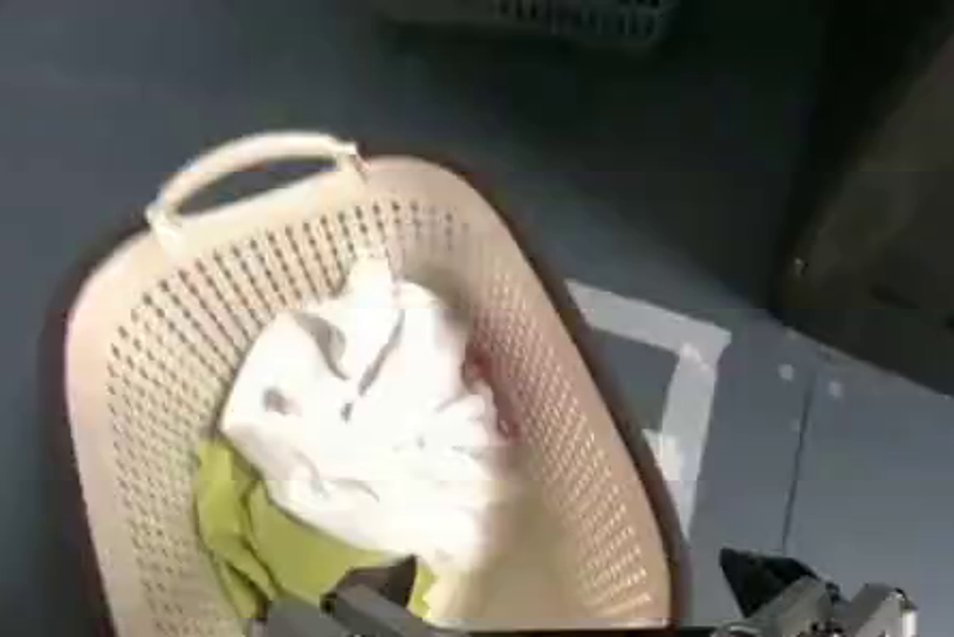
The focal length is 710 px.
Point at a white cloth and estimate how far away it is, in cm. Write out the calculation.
Position in the image: (363, 427)
Edges: (253, 347), (505, 472)
Span in the image = √((505 − 253)² + (472 − 347)²) = 281 px
True span ≈ 21.1 cm
Depth = focal length × true span / span in the image = 710 × 21.1 / 281 = 53.3 cm
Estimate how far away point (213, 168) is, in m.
0.44
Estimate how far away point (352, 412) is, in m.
0.50
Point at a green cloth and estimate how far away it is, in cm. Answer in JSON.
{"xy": [277, 558], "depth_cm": 47.6}
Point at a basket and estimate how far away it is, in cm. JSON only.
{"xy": [168, 305], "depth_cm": 49.5}
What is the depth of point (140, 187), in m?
0.73
